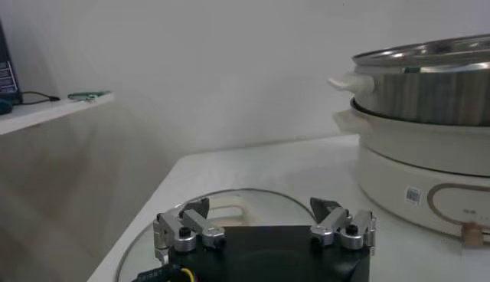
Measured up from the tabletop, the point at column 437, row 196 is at 6.3 centimeters.
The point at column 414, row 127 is 14.5 centimeters above the tabletop.
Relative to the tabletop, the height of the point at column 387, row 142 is 11.5 centimeters.
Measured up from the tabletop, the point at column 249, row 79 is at 18.5 centimeters.
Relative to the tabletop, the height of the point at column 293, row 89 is 14.4 centimeters.
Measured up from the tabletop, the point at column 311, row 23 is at 29.5 centimeters.
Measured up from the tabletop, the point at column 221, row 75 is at 20.5 centimeters.
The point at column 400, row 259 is 0.0 centimeters above the tabletop.
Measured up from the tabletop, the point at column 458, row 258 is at 0.0 centimeters.
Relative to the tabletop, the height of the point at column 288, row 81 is 16.6 centimeters.
